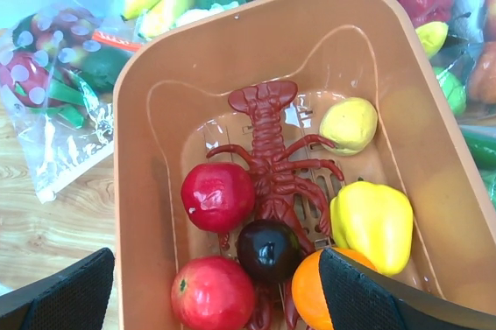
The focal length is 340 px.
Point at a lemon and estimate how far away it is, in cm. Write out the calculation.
Position in the image: (349, 122)
Opposite edges: (330, 108), (366, 144)
Span in pixels = sqrt((366 - 330)**2 + (144 - 108)**2) = 51 px
True span ~ 5.5 cm
Depth = focal length * true span / span in pixels = 340 * 5.5 / 51 = 36.7 cm
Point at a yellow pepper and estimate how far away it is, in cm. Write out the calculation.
Position in the image: (370, 214)
Opposite edges: (367, 257), (375, 184)
Span in pixels = sqrt((375 - 367)**2 + (257 - 184)**2) = 73 px
True span ~ 7.0 cm
Depth = focal length * true span / span in pixels = 340 * 7.0 / 73 = 32.6 cm
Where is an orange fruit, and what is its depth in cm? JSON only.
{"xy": [308, 295], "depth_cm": 27.4}
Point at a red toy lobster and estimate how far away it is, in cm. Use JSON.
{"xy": [261, 101], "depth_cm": 39.8}
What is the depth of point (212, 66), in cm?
38.2
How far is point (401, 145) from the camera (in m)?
0.325
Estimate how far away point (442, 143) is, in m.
0.253
